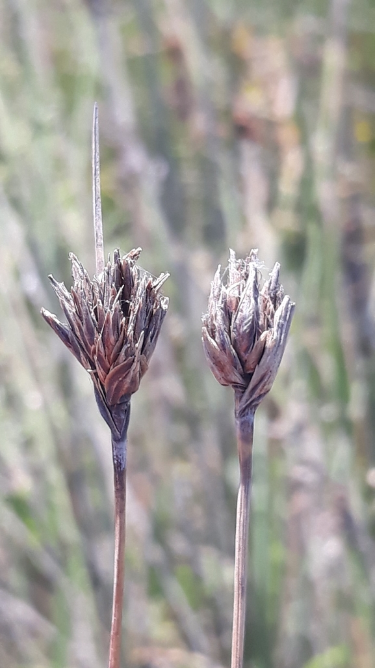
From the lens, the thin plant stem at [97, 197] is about 9.1 cm away.
